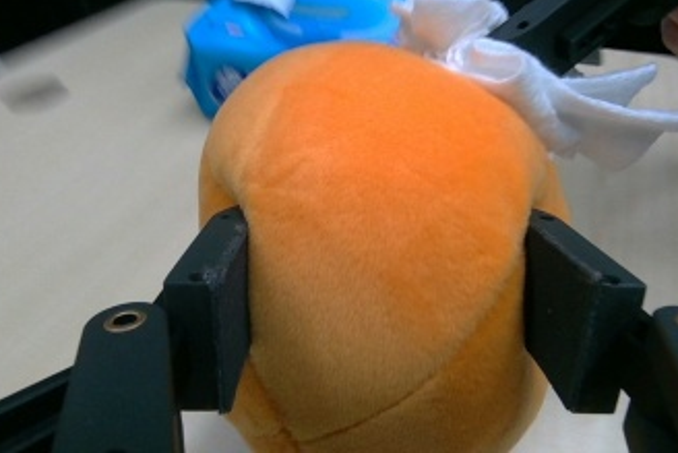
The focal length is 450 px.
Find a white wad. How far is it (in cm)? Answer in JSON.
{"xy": [524, 71], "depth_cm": 11.0}
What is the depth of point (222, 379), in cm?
6.8
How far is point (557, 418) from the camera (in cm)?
16.9
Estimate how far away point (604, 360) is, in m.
0.07
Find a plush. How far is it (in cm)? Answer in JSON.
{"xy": [379, 226], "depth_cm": 7.6}
